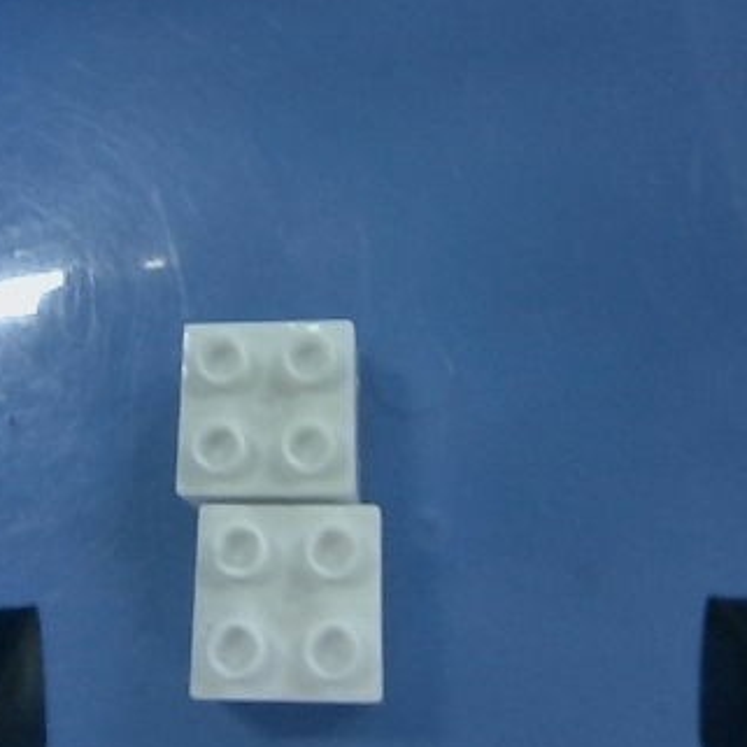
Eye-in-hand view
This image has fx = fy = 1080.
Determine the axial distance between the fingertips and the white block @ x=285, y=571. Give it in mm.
Roughly 25 millimeters
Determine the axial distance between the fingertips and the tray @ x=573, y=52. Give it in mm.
Roughly 88 millimeters
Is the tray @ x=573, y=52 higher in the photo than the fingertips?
Yes
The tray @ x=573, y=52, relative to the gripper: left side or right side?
Right
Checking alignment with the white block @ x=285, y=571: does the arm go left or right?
Left
